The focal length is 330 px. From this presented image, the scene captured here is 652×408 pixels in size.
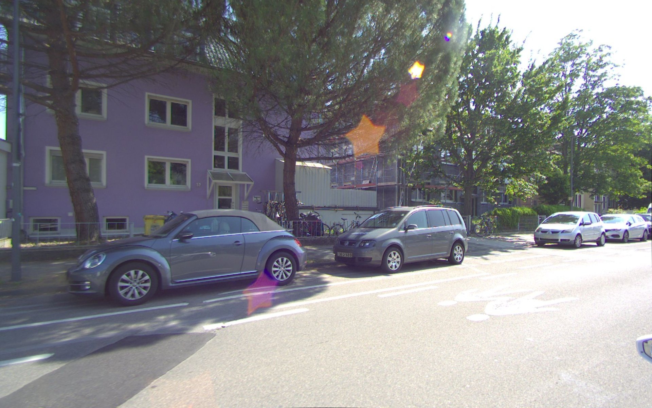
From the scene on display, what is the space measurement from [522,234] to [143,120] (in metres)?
19.7

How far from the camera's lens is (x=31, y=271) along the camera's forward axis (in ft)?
23.3

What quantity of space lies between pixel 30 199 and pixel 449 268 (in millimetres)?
14966

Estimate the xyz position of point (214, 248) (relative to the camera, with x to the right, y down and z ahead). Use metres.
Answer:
(-2.01, 0.71, 5.90)

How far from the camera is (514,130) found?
1693 cm

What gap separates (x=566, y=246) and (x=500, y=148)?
304 inches

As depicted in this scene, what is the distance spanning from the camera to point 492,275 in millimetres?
7260

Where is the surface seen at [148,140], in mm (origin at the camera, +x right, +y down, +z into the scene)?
(-8026, -2837, 14911)

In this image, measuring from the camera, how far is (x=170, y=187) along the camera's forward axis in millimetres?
15407

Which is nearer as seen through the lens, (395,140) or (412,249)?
(412,249)

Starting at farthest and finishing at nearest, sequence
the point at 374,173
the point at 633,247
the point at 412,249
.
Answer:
the point at 374,173 > the point at 633,247 > the point at 412,249

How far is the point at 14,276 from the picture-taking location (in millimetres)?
6412

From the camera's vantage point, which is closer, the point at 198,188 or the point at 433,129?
the point at 433,129

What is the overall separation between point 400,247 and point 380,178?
16461mm

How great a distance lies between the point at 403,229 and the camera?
845 cm

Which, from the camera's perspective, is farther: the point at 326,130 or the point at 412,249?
the point at 326,130

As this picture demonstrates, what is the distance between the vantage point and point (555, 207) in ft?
79.0

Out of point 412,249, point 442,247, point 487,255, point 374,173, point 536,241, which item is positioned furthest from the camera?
point 374,173

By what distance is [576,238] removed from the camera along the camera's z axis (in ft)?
47.9

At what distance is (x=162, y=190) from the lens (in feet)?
50.1

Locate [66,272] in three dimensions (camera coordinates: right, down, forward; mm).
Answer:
(-5542, 1344, 7077)

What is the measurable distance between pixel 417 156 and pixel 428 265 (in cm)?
1375

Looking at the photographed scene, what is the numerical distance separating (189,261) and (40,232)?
1140 centimetres
